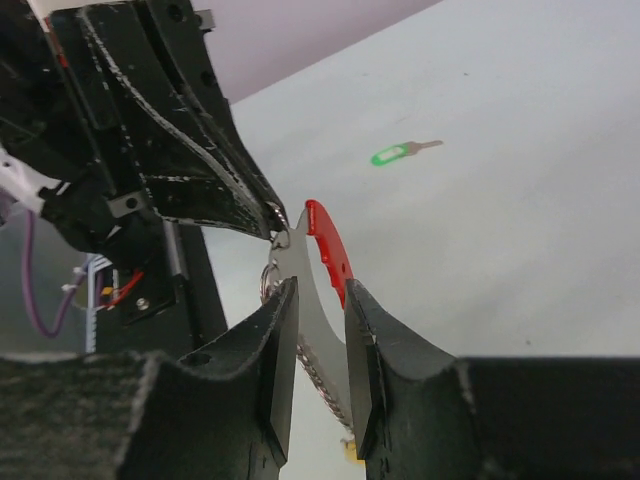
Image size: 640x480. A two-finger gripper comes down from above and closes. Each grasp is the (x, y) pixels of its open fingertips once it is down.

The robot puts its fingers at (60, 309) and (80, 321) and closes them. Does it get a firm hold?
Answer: No

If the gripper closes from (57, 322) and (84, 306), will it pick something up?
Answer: Yes

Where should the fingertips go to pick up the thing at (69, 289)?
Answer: [[52, 322], [88, 303]]

